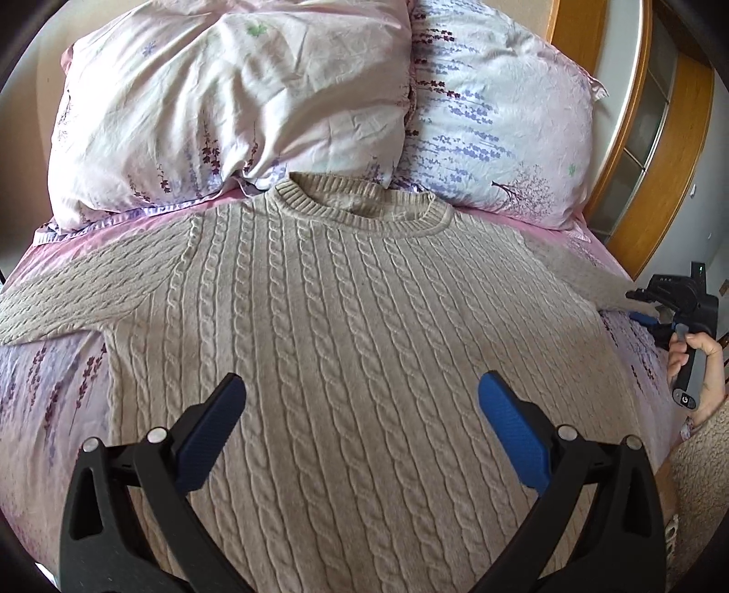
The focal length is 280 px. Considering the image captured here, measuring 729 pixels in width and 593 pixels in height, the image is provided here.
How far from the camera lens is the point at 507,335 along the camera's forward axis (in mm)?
228

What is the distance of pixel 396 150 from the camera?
12.48 inches

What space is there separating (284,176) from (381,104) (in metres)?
0.148

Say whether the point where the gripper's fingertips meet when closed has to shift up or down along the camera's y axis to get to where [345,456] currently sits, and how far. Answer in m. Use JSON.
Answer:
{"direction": "down", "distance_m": 0.054}

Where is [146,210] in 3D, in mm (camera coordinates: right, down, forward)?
(-285, -114, 274)

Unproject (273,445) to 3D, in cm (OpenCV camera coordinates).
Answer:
(-5.0, 8.2, 13.4)

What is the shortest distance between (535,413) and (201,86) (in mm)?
358

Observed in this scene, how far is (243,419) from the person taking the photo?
141mm

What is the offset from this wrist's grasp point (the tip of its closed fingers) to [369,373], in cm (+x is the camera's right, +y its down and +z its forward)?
(0.4, 1.5, 5.1)

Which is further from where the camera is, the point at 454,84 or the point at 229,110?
the point at 454,84

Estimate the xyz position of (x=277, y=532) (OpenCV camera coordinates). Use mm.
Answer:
(-44, 119, 100)

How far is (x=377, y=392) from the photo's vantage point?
0.173m

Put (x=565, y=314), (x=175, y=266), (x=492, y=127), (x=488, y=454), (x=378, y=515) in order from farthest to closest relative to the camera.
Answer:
(x=492, y=127)
(x=565, y=314)
(x=175, y=266)
(x=488, y=454)
(x=378, y=515)

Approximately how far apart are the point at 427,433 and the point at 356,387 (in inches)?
2.12

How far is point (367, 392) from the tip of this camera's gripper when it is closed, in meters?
0.048

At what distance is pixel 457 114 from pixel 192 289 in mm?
380

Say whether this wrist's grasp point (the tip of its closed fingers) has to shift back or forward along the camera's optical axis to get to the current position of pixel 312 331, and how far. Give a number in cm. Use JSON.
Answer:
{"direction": "forward", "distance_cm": 6.8}

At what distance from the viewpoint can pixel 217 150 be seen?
0.250 m

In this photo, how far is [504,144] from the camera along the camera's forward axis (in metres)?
0.325

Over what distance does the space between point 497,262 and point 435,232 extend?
0.275ft

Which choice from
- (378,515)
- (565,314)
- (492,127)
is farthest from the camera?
(492,127)

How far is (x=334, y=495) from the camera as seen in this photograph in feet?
0.401

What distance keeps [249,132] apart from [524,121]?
1.227 feet

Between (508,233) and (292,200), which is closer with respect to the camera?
(292,200)

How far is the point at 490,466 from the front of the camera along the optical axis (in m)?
0.144

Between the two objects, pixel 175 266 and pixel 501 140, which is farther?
pixel 501 140

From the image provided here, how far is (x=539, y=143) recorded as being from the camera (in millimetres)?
321
